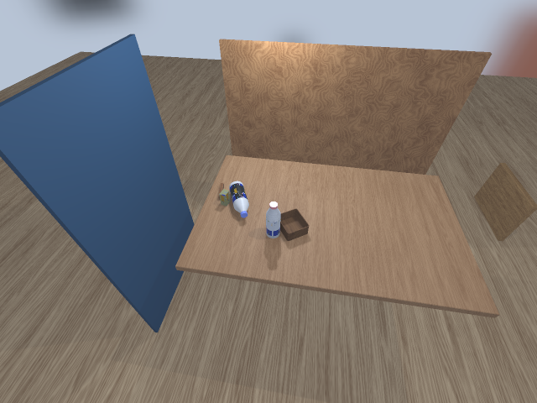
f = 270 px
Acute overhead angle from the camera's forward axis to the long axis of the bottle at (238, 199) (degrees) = 16
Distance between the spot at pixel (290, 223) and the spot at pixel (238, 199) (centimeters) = 25
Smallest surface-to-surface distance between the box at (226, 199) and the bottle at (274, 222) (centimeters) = 23
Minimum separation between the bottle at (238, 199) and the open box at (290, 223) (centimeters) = 13
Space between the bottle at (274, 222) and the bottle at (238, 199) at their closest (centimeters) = 10
